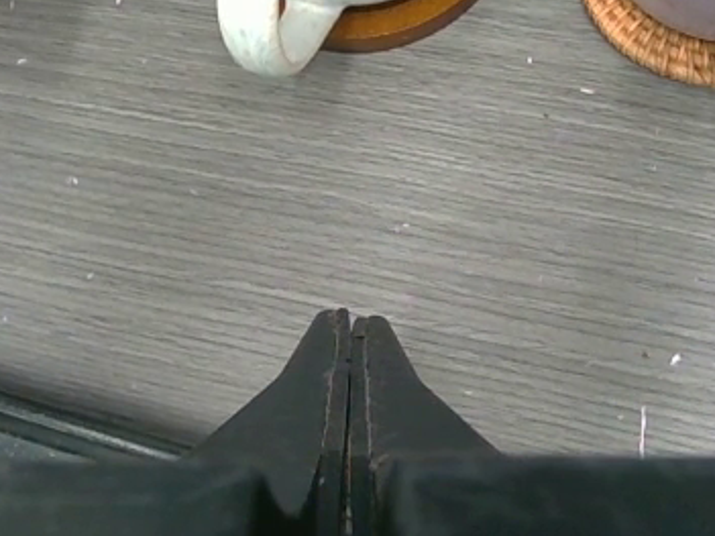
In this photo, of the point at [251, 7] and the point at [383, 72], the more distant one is the point at [383, 72].
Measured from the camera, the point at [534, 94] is 0.264 metres away.
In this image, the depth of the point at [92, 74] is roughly 0.289 metres.
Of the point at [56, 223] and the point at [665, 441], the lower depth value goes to the point at [665, 441].
